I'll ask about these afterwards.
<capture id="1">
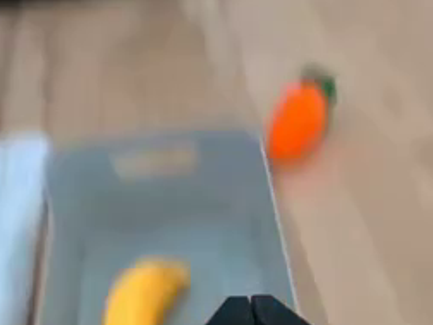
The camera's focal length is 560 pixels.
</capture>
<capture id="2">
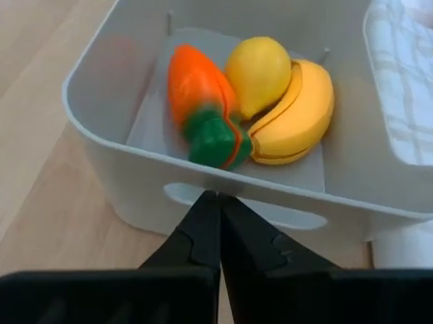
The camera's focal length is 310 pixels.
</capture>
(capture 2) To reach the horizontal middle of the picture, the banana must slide left.
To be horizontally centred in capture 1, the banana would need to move right.
